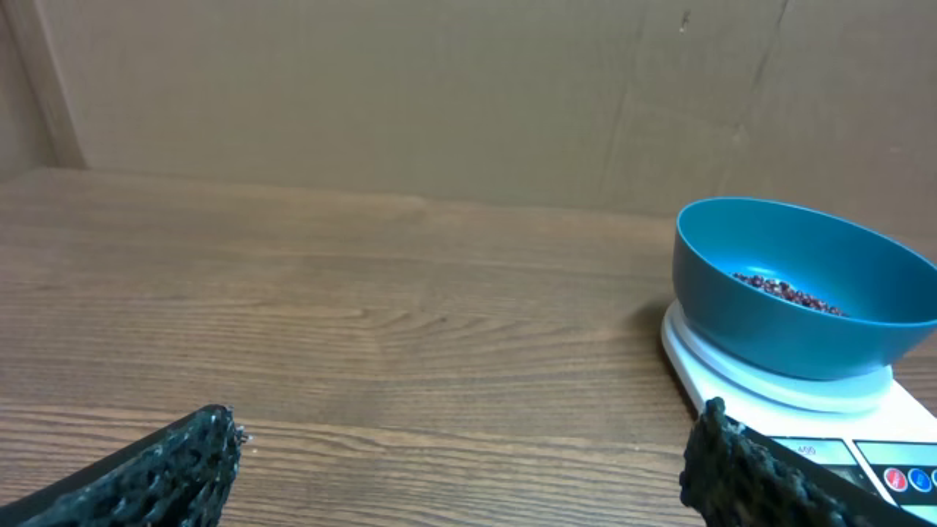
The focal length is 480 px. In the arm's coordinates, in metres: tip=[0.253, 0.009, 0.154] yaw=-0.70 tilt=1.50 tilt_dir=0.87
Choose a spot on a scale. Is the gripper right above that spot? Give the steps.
Scale: at (854, 423)
Spot straight below the gripper: below the picture
Error right in the picture ≈ 0.255 m
Error up in the picture ≈ 0.141 m
Picture right, in the arm's axes = (cos(yaw), sin(yaw)) = (cos(-0.70), sin(-0.70)) = (0.765, -0.644)
Picture up, in the arm's axes = (-sin(yaw), cos(yaw)) = (0.644, 0.765)
Move = error right * picture right + error up * picture up = 0.255 * (0.765, -0.644) + 0.141 * (0.644, 0.765) = (0.286, -0.056) m
Goal = tip + move = (0.253, 0.009) + (0.286, -0.056) = (0.539, -0.047) m
Distance to move = sqrt(0.286^2 + (-0.056)^2) = 0.291 m
Lined up (within 0.02 m)? 0.291 >= 0.02, so no
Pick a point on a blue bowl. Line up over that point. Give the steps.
Blue bowl: at (785, 242)
Spot straight below the gripper: below the picture
Error right in the picture ≈ 0.271 m
Error up in the picture ≈ 0.284 m
Picture right, in the arm's axes = (cos(yaw), sin(yaw)) = (cos(-0.70), sin(-0.70)) = (0.765, -0.644)
Picture up, in the arm's axes = (-sin(yaw), cos(yaw)) = (0.644, 0.765)
Move = error right * picture right + error up * picture up = 0.271 * (0.765, -0.644) + 0.284 * (0.644, 0.765) = (0.390, 0.043) m
Goal = tip + move = (0.253, 0.009) + (0.390, 0.043) = (0.643, 0.052) m
Distance to move = sqrt(0.390^2 + 0.043^2) = 0.392 m
Lined up to begin with (within 0.02 m)? 0.392 >= 0.02, so no
